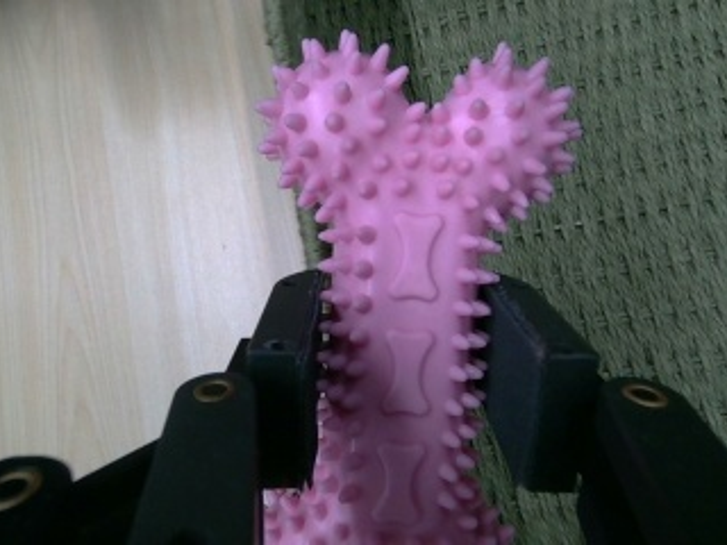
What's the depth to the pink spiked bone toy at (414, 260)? That's 0.082 meters.
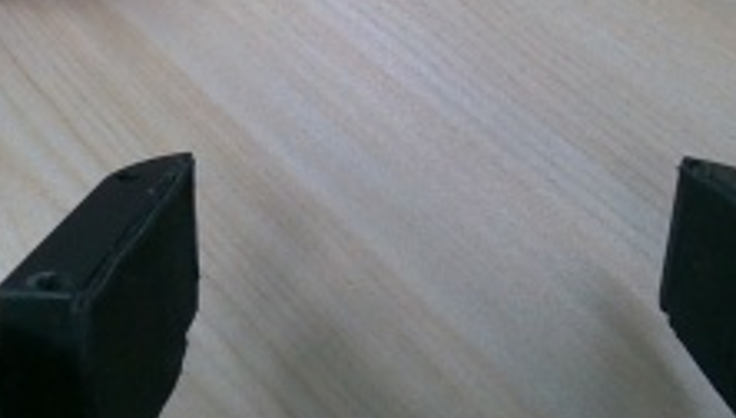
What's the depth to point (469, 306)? That's 0.122 meters.
